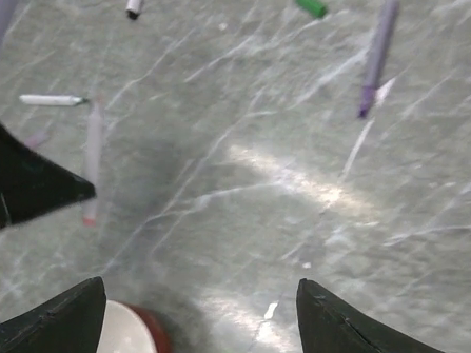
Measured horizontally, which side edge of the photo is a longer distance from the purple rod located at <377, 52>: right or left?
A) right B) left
B
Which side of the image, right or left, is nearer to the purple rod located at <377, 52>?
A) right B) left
A
